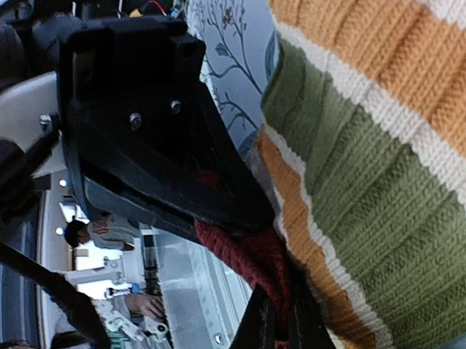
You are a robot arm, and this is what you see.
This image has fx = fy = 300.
To get the tool pointing straight at the maroon cuff at [251, 256], which way do I go and by how much, in cm? Reply in plain English.

Jog 1.0 cm left and 1.7 cm up.

